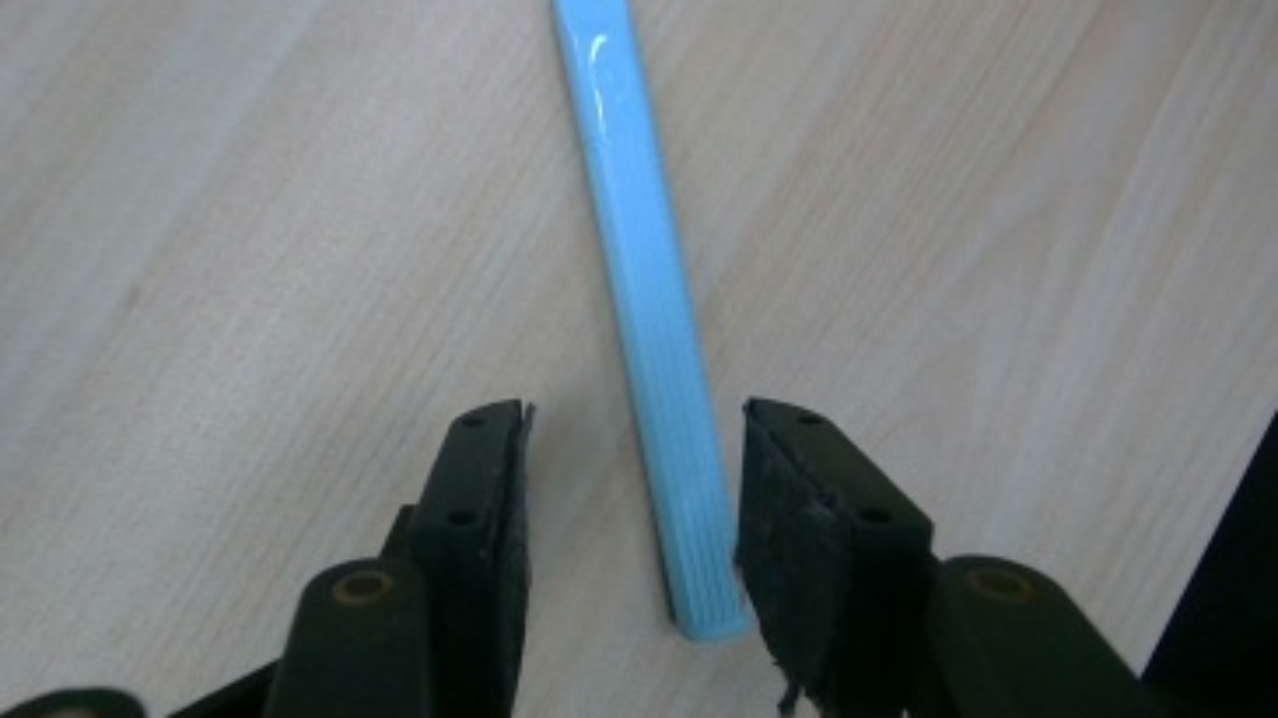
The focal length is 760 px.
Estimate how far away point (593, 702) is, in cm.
13.0
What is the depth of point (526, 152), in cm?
13.1
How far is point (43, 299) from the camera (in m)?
0.12
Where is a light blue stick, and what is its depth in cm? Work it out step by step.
Position in the image: (596, 36)
Opposite edges: (618, 317), (687, 303)
Size in pixels = √((687 − 618)² + (317 − 303)²) = 70 px
Real size ≈ 1.2 cm
Distance from the camera = focal length × real size / size in pixels = 760 × 1.2 / 70 = 13.0 cm
